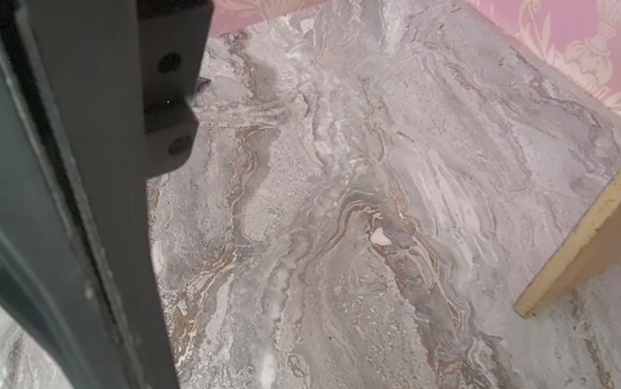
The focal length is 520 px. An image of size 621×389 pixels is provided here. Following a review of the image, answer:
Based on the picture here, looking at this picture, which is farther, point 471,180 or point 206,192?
point 471,180

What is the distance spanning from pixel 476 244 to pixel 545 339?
102mm

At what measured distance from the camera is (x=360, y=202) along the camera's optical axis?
0.57 meters

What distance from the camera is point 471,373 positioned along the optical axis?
18.05 inches

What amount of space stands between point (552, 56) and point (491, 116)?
0.16m

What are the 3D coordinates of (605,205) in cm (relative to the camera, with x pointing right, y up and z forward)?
(18.8, -1.2, 41.3)

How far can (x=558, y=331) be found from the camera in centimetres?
49.8

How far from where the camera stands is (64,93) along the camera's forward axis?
0.08 metres

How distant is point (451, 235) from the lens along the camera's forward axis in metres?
0.56

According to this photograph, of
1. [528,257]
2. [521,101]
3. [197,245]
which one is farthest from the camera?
[521,101]

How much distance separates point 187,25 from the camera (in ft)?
0.41

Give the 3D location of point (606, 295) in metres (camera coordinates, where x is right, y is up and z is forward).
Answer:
(0.249, -0.089, 0.530)

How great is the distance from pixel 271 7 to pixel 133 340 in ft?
2.74

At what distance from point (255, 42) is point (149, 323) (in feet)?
2.29

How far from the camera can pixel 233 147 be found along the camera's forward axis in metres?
0.61

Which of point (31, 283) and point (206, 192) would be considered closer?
point (31, 283)

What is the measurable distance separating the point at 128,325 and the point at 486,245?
1.676 ft

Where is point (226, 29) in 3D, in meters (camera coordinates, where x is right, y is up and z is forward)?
(-0.136, 0.232, 0.831)

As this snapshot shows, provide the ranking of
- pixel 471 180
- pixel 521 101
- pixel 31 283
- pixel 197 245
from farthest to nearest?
pixel 521 101, pixel 471 180, pixel 197 245, pixel 31 283

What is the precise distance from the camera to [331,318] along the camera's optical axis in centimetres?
47.5

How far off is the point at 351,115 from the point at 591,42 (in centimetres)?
29.0

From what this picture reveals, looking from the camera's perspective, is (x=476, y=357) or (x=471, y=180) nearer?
(x=476, y=357)

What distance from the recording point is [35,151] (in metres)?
0.08
